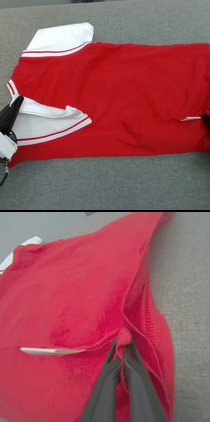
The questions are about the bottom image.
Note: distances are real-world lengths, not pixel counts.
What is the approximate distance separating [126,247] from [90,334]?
94 mm

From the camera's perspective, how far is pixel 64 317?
0.152 m

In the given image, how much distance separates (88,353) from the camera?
11.7cm

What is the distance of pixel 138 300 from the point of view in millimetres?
112

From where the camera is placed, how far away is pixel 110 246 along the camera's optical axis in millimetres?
169

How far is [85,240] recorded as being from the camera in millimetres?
198

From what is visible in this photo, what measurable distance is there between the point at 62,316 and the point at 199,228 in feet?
0.525

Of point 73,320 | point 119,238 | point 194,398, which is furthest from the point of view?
point 119,238

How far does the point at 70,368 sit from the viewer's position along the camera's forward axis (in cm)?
11.8

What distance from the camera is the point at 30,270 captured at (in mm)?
248

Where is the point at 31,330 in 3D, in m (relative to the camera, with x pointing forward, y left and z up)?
(0.169, 0.082, -0.015)

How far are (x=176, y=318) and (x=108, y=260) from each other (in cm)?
9.5

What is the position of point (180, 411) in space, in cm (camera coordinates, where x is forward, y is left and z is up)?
(7.6, -4.4, -5.5)

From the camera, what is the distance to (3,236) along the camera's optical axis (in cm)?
71.1

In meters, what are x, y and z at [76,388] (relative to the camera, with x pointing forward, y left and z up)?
(0.107, 0.022, -0.054)

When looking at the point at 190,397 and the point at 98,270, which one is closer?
the point at 190,397

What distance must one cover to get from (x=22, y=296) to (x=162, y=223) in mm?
202

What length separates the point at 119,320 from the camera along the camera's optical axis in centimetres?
11.4

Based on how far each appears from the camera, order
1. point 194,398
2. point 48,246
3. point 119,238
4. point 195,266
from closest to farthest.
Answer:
point 194,398
point 195,266
point 119,238
point 48,246

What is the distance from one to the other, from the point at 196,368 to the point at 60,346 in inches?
4.36

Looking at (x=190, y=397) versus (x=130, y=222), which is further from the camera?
(x=130, y=222)

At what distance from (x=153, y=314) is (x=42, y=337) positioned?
0.112 meters

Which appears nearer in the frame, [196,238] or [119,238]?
[196,238]
